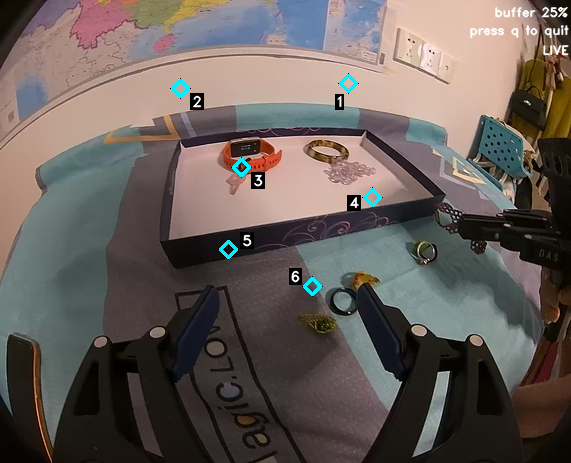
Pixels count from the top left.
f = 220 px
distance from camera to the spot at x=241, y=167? 0.237 meters
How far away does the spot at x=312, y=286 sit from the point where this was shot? 0.157 meters
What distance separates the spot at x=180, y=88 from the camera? 0.273 meters
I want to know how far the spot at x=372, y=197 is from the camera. 0.240 meters
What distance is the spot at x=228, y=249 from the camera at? 0.158 meters
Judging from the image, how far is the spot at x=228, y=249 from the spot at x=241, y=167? 0.116 meters
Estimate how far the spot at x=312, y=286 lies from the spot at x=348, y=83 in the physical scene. 0.409 meters
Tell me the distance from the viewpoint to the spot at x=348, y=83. 0.362 meters
